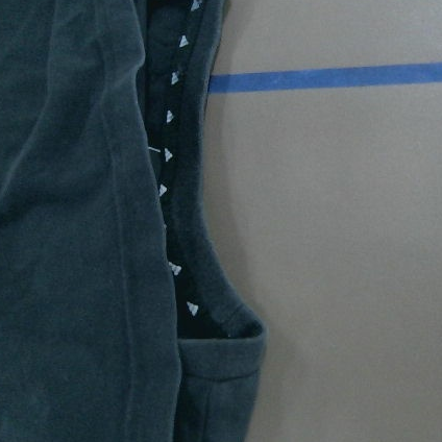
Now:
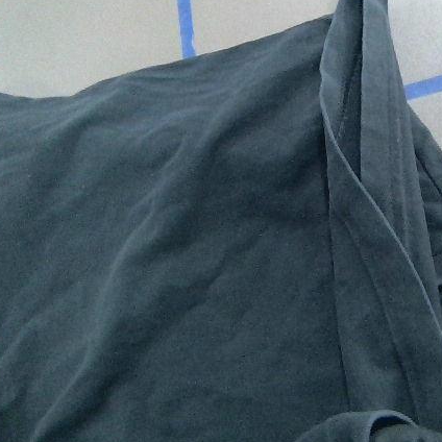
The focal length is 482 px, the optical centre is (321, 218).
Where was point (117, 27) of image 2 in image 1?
out of view
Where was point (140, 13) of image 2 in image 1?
out of view
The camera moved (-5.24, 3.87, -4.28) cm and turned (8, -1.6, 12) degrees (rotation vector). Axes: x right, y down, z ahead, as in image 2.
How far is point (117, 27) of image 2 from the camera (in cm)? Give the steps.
Match in image 1: out of view, so can't triangulate
Depth ~ 35.4 cm
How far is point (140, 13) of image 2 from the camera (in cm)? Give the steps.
Match in image 1: out of view, so can't triangulate
Depth ~ 35.3 cm
